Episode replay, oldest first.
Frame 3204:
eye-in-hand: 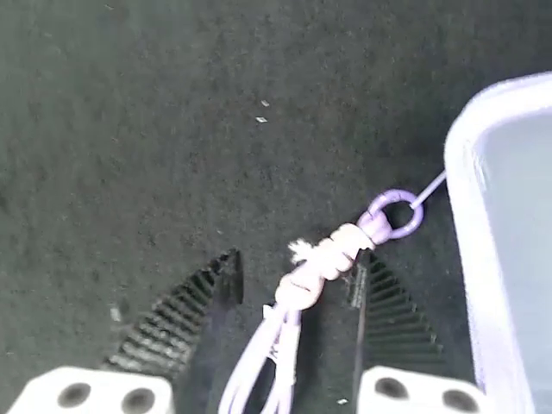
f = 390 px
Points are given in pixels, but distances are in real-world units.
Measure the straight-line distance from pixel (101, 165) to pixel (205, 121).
7.0 centimeters

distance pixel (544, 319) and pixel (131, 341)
16.2 centimeters

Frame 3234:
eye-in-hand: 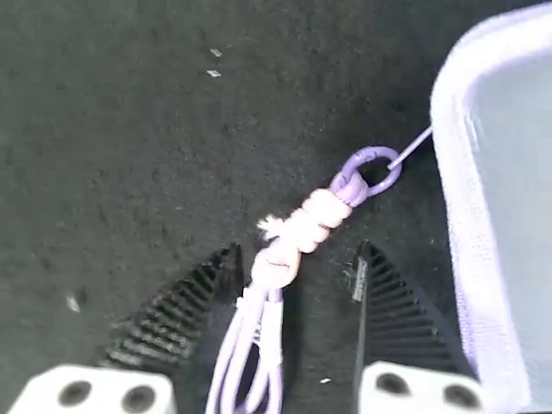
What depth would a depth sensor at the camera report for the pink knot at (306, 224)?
16.1 centimeters

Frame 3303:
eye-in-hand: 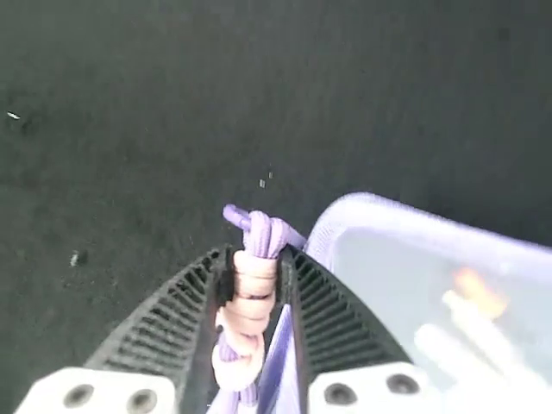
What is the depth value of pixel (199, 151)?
29.7 centimeters

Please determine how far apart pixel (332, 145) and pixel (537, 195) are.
14.0 centimeters

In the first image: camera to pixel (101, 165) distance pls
21.6 centimeters

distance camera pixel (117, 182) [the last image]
30.4 centimeters

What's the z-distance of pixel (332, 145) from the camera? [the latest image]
28.4 centimeters

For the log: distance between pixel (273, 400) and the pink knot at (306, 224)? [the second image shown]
9.6 centimeters

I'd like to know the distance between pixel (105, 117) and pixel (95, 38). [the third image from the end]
4.0 centimeters

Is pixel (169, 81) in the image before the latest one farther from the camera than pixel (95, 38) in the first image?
No

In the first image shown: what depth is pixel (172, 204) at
20.6 centimeters

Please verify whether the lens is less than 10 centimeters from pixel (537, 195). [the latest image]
No

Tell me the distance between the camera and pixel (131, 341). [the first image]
8.9 centimeters

